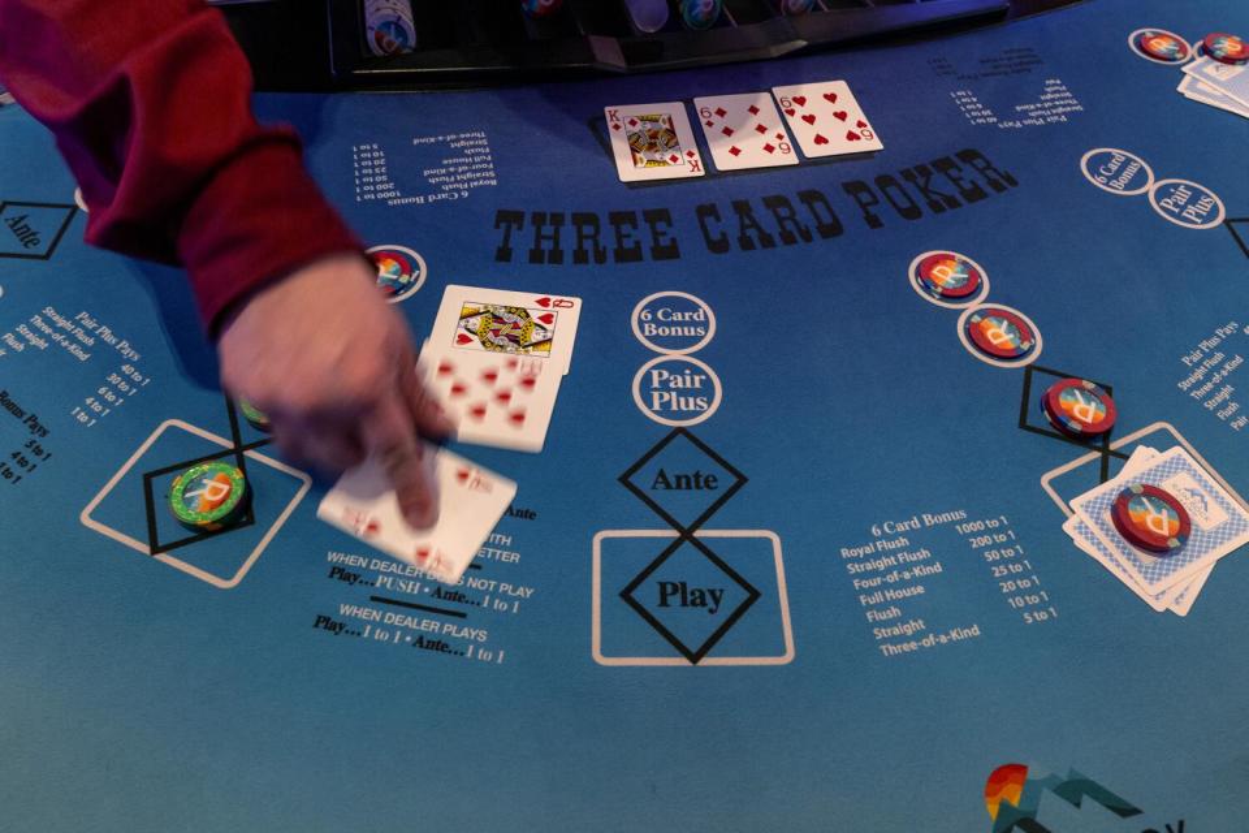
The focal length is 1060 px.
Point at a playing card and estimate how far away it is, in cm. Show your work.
Location: (439, 540)
Opposite edges: (316, 509), (501, 514)
Apparent span = sqrt((501 - 316)**2 + (514 - 509)**2) = 185 px
Actual span ~ 8.7 cm
Distance = focal length * actual span / apparent span = 1060 * 8.7 / 185 = 49.8 cm
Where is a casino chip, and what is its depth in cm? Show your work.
Location: (210, 496)
Opposite edges: (169, 504), (246, 490)
Apparent span = sqrt((246 - 169)**2 + (504 - 490)**2) = 78 px
Actual span ~ 3.7 cm
Distance = focal length * actual span / apparent span = 1060 * 3.7 / 78 = 50.3 cm
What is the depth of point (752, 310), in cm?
59.3
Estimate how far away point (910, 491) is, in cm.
52.2
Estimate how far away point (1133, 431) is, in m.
0.550
